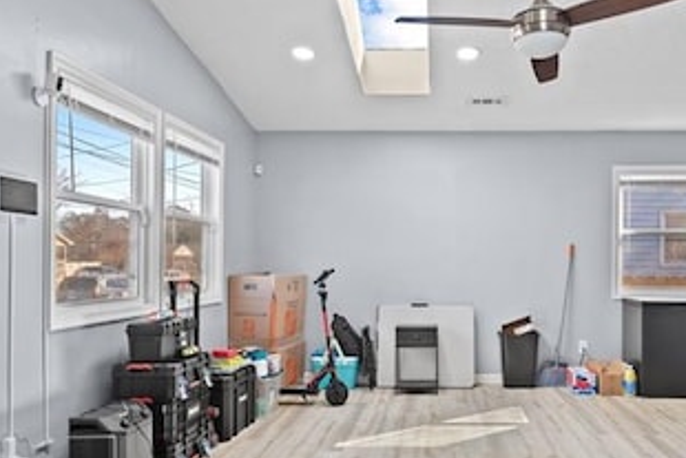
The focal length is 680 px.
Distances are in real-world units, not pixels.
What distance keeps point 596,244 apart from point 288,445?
3.69 metres

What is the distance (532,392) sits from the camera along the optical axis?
587cm

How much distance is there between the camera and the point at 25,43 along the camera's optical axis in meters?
3.21

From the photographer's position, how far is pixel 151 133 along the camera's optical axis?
4494 mm

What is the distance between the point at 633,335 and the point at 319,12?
389cm

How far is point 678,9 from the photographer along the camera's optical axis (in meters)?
4.10

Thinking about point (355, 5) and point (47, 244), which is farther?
point (355, 5)

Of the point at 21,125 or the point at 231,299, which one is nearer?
the point at 21,125

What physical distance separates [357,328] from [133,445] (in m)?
3.53

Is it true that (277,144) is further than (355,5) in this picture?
Yes

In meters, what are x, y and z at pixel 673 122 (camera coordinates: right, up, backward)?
(3.10, 0.99, -6.01)

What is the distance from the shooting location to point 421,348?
615 centimetres

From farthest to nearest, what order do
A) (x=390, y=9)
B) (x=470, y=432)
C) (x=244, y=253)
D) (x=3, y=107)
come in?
(x=244, y=253), (x=390, y=9), (x=470, y=432), (x=3, y=107)

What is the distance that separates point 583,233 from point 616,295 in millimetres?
685

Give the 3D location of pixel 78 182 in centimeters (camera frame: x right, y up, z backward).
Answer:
(-132, 23, -373)

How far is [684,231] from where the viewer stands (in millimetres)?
6239

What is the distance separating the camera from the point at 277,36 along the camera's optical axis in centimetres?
492

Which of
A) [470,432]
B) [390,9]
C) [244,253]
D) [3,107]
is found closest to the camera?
[3,107]

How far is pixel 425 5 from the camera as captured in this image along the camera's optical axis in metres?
4.51

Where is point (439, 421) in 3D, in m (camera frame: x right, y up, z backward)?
(0.72, -1.42, -4.88)

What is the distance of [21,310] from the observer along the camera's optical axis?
315 centimetres

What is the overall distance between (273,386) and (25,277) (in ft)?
8.44

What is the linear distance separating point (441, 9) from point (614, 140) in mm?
2974
